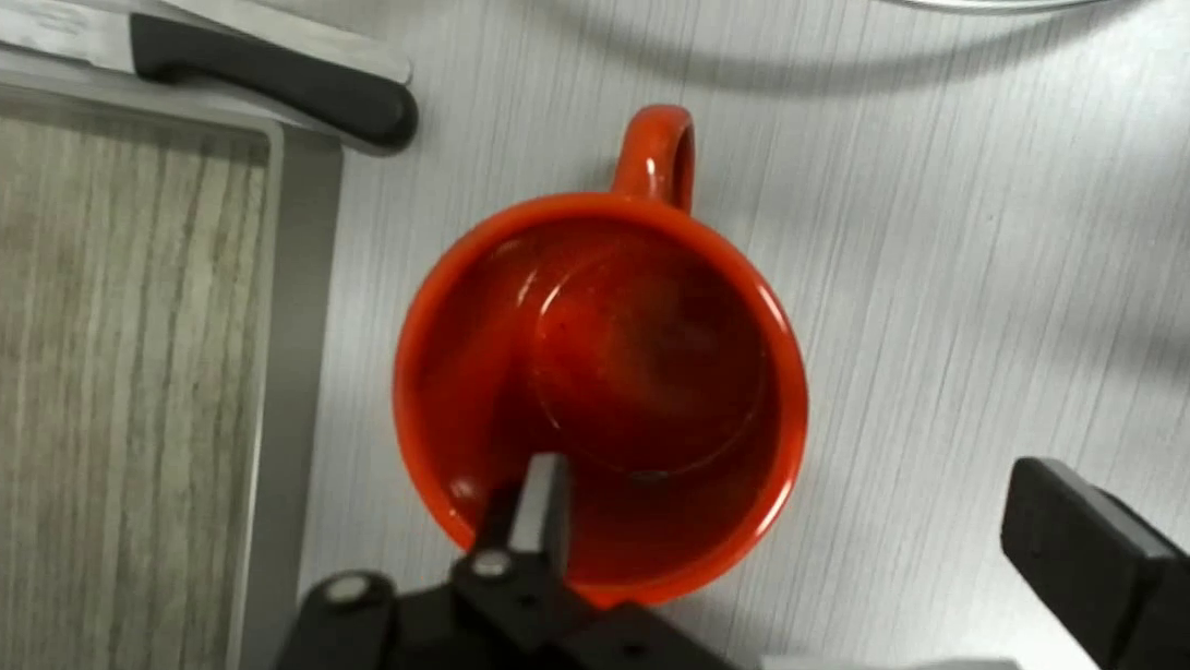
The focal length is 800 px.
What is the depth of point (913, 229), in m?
0.228
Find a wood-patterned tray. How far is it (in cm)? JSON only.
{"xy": [300, 328], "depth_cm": 26.1}
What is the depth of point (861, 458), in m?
0.239
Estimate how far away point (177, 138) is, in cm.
27.1
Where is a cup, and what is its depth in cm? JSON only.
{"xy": [610, 360], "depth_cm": 23.3}
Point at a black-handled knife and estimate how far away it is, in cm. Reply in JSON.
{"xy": [273, 82], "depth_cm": 25.1}
